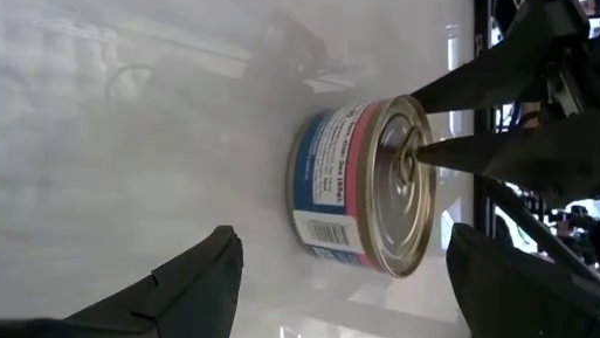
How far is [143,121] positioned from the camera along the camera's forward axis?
114 millimetres

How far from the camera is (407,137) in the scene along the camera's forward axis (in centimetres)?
17.8

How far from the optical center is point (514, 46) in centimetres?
18.5

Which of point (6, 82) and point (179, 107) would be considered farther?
point (179, 107)

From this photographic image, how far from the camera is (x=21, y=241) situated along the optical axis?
89 mm

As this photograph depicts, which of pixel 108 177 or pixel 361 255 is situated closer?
pixel 108 177

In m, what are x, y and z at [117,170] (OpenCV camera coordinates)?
(-0.052, 0.000, 0.108)

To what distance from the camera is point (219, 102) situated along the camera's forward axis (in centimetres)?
13.9

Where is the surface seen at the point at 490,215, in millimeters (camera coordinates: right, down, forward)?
(253, 62, 493)

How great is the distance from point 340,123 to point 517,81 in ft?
0.33

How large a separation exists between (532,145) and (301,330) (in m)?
0.14

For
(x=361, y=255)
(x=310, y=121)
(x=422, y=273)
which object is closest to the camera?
(x=361, y=255)

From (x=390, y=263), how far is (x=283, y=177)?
2.33 inches

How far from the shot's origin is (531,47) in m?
0.18

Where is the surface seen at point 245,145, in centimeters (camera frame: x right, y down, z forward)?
(-2.1, -0.9, 15.0)

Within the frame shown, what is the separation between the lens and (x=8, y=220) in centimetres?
8.7

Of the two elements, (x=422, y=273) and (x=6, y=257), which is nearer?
(x=6, y=257)

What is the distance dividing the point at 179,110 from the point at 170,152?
0.01m

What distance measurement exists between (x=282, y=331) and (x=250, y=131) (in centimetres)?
9.1

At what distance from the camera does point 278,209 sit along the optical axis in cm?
16.7

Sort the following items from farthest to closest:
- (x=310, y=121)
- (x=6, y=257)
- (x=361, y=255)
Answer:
(x=310, y=121), (x=361, y=255), (x=6, y=257)

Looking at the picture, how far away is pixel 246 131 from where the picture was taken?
150 mm

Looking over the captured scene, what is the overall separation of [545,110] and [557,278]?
0.521 ft
